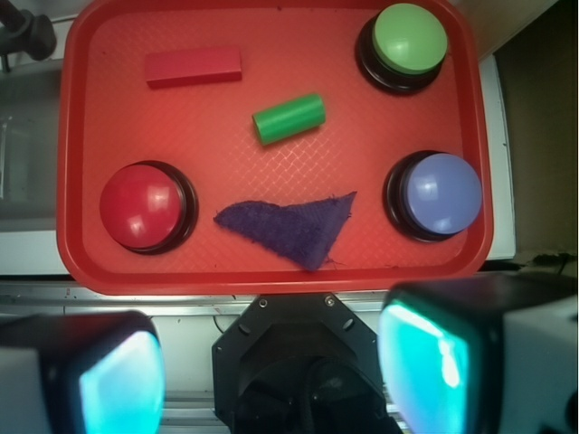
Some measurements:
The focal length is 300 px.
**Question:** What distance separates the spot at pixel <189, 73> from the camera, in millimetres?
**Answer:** Roughly 277 mm from the viewpoint.

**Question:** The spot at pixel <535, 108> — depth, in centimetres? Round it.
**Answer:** 27 cm from the camera.

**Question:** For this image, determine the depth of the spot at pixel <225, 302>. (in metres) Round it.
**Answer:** About 0.28 m.

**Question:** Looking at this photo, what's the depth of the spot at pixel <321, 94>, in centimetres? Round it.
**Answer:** It's roughly 29 cm from the lens.

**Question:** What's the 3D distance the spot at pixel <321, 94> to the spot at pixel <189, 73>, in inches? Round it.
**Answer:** Looks like 5 in.

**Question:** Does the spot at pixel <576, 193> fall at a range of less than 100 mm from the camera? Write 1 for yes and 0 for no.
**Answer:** 0

